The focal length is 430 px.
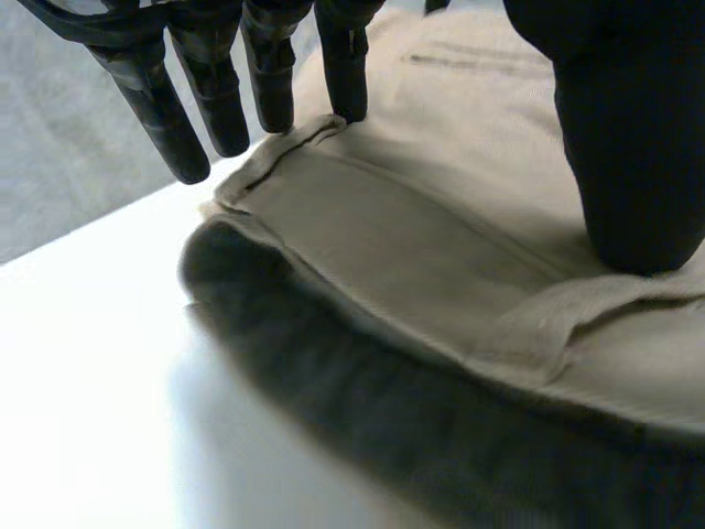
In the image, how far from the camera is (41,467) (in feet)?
0.912

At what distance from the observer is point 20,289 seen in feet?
1.448

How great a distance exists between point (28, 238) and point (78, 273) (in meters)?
0.120

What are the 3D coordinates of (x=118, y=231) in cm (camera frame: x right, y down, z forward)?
(-27.8, -4.3, 50.9)

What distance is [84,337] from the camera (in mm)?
367

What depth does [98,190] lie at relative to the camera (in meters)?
0.545

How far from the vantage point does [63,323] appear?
38.6 cm

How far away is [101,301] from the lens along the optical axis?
40.4cm

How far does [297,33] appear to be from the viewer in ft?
2.252

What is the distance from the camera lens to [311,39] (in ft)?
2.310

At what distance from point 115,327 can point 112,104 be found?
32.2cm

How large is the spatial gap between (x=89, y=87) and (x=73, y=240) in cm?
18.7

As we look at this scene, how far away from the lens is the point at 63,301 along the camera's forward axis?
0.413 m

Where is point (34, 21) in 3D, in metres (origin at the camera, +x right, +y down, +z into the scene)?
(-0.353, -0.273, 0.475)

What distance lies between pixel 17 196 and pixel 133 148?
0.143 metres

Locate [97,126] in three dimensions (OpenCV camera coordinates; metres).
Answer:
(-0.318, -0.176, 0.532)
